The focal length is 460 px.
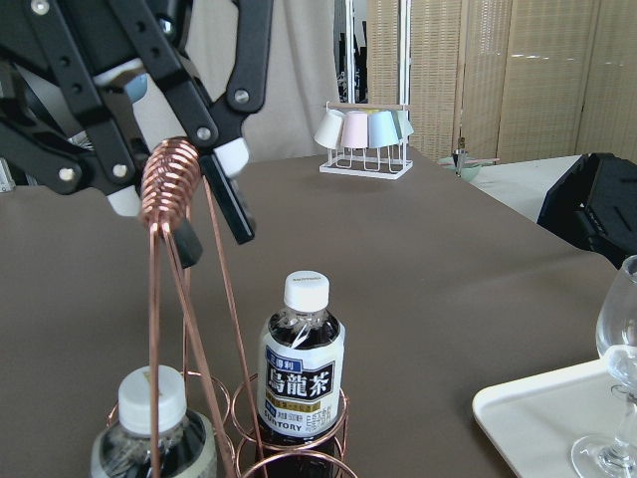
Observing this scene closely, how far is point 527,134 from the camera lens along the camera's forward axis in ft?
7.214

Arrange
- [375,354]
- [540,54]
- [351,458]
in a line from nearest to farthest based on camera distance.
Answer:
1. [351,458]
2. [375,354]
3. [540,54]

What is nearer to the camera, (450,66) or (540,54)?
(450,66)

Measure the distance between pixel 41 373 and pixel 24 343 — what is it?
8.8cm

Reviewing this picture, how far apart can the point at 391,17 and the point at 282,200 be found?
1.159 metres

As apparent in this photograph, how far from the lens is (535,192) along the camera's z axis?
1.310m

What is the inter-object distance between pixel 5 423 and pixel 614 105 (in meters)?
2.570

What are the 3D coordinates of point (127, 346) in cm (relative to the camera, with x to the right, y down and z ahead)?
(-25.5, 14.4, 61.1)

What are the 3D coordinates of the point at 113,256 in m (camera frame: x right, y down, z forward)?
(-0.385, 0.035, 0.860)

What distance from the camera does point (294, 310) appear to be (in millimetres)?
305

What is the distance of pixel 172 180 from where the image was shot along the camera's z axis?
0.158m

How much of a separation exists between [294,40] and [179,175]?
1845mm

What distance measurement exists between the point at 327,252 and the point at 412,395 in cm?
36.4

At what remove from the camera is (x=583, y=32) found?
204.1cm

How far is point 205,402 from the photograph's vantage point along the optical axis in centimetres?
50.9

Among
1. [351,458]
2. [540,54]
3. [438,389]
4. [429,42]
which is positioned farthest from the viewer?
[540,54]

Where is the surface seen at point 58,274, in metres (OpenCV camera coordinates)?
(-0.459, 0.065, 0.807)

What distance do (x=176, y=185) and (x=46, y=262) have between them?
2.750 feet

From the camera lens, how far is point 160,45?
15.4cm

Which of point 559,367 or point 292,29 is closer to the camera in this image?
point 559,367

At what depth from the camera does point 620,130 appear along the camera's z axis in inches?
88.24

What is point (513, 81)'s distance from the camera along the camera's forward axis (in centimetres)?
209.0

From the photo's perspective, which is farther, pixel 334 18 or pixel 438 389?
pixel 334 18
